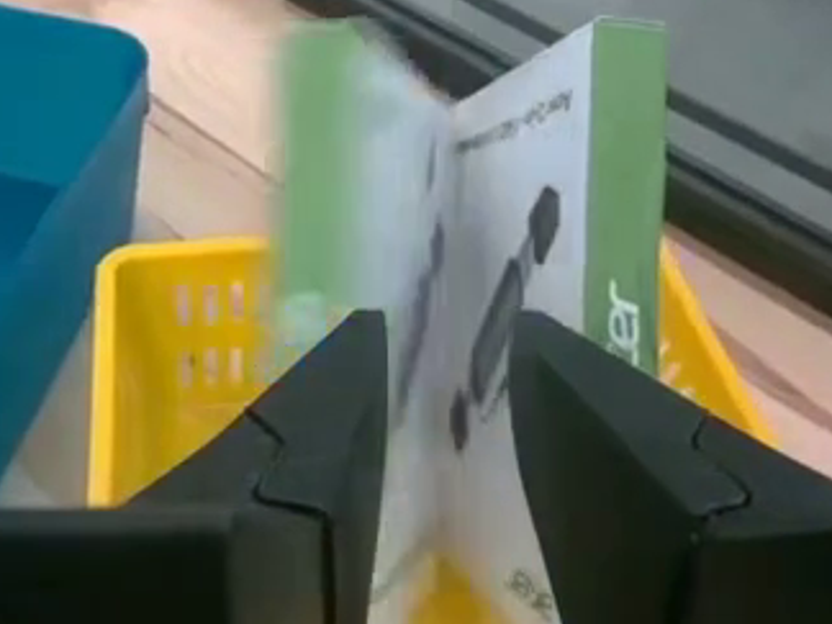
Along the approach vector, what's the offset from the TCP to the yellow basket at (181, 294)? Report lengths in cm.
Approximately 10.0 cm
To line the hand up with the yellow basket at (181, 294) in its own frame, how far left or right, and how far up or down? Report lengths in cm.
Left by 6.0 cm, then down by 4.4 cm
